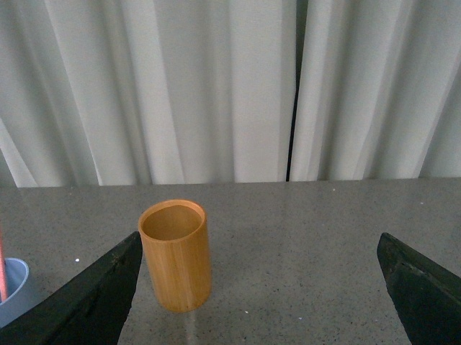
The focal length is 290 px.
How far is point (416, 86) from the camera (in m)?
0.578
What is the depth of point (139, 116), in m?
0.617
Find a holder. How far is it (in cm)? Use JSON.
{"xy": [175, 255], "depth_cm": 31.7}
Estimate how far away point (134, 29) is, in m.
0.502
